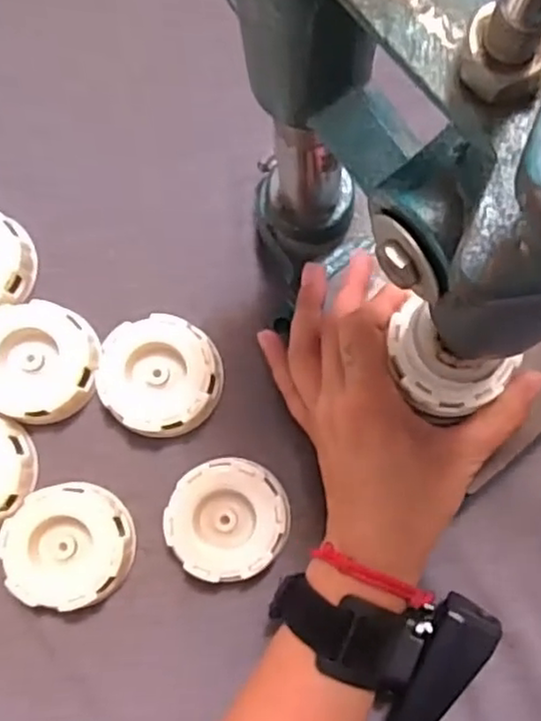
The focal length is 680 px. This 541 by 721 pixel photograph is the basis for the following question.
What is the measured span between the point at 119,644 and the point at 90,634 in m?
0.016

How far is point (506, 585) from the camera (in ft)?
1.126

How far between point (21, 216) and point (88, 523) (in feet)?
0.588

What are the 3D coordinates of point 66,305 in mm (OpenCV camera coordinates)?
(-108, -27, 388)

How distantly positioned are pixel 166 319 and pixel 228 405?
0.057 metres

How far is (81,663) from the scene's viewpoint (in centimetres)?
35.2

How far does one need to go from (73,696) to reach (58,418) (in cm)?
14.2

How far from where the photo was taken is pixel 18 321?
0.371 meters

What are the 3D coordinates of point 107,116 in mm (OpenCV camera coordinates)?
(-96, -146, 438)

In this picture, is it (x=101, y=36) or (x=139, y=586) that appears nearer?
(x=139, y=586)

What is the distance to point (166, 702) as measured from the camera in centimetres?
34.4

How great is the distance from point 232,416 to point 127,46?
0.247 metres

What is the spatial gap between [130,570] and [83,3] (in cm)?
34.3

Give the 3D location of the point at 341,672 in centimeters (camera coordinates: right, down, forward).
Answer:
(3.2, 13.7, 28.4)

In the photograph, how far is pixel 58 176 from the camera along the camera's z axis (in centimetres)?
42.3

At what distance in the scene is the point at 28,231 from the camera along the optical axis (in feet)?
1.320

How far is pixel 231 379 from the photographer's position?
378 millimetres

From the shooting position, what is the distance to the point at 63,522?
35.7 cm

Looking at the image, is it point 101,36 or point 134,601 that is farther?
point 101,36

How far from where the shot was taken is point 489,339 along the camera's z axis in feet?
0.754
